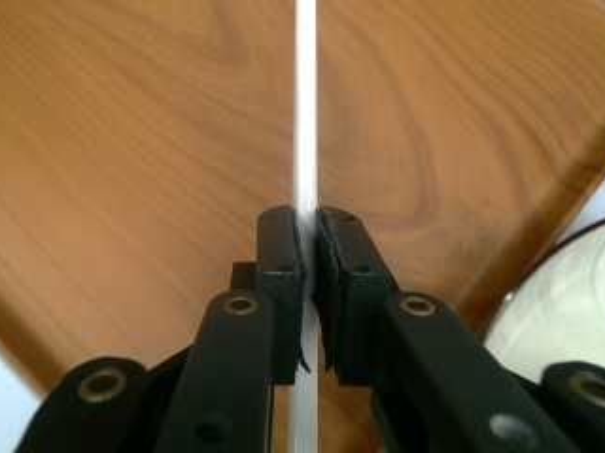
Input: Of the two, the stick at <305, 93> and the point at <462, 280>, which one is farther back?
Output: the point at <462, 280>
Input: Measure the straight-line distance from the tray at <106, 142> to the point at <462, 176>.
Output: approximately 13.2 cm
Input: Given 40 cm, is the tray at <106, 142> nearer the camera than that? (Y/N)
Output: Y
